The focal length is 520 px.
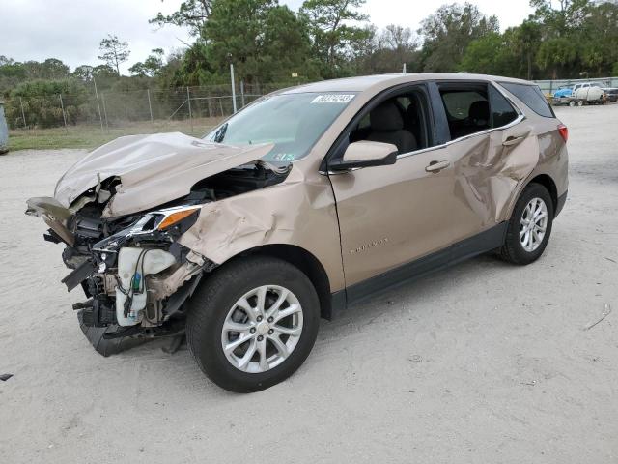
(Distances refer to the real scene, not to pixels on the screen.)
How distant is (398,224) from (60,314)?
291 cm

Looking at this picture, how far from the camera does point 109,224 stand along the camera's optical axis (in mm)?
2920

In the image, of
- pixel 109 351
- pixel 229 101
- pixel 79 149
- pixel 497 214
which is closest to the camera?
pixel 109 351

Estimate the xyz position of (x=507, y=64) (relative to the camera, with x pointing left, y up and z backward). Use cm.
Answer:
(-2690, 2271, -7050)

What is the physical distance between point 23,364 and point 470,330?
318cm

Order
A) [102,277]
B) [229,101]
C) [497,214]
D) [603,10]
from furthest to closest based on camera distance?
[603,10]
[229,101]
[497,214]
[102,277]

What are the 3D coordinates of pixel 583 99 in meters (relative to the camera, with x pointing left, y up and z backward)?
(-20.17, 9.75, -38.19)

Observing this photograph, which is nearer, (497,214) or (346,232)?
(346,232)

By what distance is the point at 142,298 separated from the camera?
2754 mm

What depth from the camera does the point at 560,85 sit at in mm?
50000

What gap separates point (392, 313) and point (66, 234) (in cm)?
244

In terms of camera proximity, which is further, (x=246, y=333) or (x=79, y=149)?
(x=79, y=149)

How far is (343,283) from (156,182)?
134 centimetres

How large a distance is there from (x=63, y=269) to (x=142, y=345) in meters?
2.16

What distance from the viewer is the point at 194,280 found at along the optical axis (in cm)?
281

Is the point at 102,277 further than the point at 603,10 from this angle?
No

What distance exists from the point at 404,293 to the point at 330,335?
0.99 meters

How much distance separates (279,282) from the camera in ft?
10.0

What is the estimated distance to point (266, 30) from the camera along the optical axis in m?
35.9

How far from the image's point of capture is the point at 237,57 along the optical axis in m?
36.3

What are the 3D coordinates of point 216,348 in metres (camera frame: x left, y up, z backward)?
(0.52, -0.65, -2.91)

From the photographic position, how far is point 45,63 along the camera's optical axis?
218 ft

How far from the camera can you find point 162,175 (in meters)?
2.94
